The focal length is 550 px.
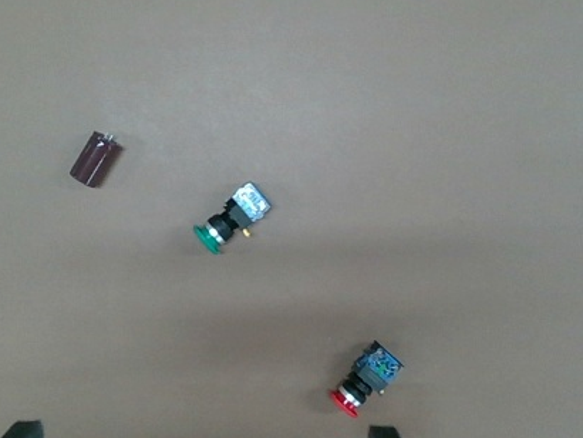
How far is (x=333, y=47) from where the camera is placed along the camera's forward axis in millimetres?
570

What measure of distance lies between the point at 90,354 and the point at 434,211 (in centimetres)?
40.0

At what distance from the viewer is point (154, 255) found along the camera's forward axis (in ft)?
1.888

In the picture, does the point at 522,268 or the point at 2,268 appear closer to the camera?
the point at 2,268

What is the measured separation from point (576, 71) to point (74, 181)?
53.0 cm

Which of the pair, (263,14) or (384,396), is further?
(384,396)

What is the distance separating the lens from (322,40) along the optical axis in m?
0.568

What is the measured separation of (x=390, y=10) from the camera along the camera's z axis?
0.570 meters

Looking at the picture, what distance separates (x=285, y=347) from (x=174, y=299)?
0.131 meters

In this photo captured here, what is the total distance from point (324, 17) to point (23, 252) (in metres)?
0.399

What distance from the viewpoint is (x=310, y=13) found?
565 mm

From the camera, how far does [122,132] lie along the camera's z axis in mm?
562

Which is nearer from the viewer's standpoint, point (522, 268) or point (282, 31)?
point (282, 31)

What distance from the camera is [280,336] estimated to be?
59.3 cm

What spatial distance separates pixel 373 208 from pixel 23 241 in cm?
37.3

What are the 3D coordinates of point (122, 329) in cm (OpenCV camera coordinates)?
(-18.3, 12.0, 58.0)

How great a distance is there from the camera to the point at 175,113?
56.4cm

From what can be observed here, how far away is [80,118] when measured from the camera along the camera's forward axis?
55.8cm

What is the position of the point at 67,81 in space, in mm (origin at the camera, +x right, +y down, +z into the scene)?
(-231, -141, 553)

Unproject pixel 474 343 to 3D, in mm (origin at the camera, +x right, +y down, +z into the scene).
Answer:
(197, 135, 608)

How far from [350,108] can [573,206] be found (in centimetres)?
25.8
